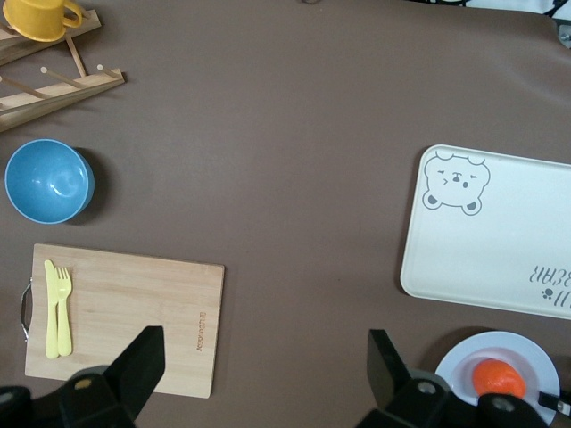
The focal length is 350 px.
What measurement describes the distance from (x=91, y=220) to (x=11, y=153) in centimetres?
17.9

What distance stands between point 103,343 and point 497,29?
866mm

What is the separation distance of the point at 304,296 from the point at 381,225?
0.183 m

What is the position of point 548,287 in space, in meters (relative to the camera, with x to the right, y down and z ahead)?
(0.455, 0.122, 0.599)

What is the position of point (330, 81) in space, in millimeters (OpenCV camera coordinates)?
(72, -232, 585)

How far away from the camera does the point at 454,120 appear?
58.9cm

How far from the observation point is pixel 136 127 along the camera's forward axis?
59.1cm

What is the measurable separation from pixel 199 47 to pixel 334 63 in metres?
0.230

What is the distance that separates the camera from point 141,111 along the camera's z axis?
0.589 meters

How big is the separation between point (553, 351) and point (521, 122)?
412 mm

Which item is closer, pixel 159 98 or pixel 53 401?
pixel 53 401

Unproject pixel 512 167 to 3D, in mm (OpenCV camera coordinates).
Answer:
(385, -87, 589)

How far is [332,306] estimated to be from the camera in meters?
0.609

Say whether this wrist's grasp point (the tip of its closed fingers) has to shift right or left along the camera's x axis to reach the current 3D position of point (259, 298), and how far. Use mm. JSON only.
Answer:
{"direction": "left", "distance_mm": 41}

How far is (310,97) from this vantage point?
0.587 metres

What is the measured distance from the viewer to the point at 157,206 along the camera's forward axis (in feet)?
1.963

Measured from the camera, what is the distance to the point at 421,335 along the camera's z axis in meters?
0.612

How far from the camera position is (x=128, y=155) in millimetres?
594

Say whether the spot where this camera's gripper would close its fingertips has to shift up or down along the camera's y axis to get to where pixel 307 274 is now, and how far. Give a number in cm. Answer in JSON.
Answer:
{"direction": "down", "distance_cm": 3.6}

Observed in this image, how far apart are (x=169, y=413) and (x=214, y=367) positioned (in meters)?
0.120

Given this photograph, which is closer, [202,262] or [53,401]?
[53,401]

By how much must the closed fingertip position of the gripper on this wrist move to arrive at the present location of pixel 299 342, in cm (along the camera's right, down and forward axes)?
(3.0, 16.0, 44.8)

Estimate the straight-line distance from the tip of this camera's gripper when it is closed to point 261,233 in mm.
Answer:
440

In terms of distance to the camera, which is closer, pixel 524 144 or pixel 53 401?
pixel 53 401

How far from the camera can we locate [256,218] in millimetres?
600
